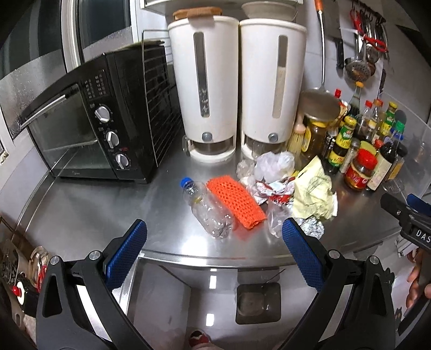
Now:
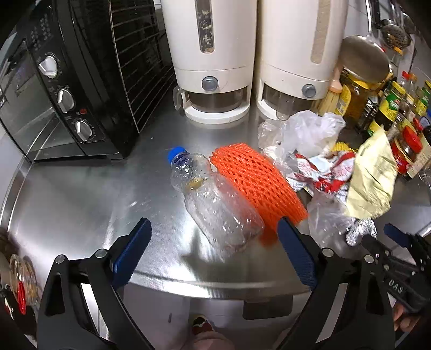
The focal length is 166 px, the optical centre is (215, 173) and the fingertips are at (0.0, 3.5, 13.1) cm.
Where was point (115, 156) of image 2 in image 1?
[142, 181]
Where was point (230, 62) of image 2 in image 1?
[220, 122]
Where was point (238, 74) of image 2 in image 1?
[226, 129]
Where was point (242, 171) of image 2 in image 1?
[224, 191]
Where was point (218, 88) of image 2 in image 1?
[212, 140]
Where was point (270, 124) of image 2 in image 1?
[244, 163]
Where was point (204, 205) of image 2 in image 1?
[202, 211]
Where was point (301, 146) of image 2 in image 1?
[264, 176]
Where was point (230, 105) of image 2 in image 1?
[221, 149]
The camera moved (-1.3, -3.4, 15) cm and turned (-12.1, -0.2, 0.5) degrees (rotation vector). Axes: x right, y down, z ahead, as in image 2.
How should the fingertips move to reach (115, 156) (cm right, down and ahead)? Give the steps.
Same point in image 1: (142, 181)
Lens distortion: too large to triangulate
Depth ≈ 27.2 cm
Right of the camera ≈ -18.8 cm
Down from the camera ≈ -3.3 cm
Offset = (right, down, depth) - fingertips = (-18.8, -3.3, 27.2) - (0.0, 3.5, 13.1) = (-18.8, -6.8, 14.1) cm
Would the fingertips close on that exact spot? no
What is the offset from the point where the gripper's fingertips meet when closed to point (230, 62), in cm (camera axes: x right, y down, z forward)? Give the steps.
Same point in image 1: (220, 122)
Lens distortion: too large to triangulate
Depth ≈ 21.7 cm
Right of the camera ≈ 2.3 cm
Down from the camera ≈ -17.3 cm
Offset = (right, down, depth) - fingertips = (2.3, -17.3, 21.7) - (0.0, 3.5, 13.1) = (2.3, -20.8, 8.6) cm
Would the fingertips close on that exact spot? no
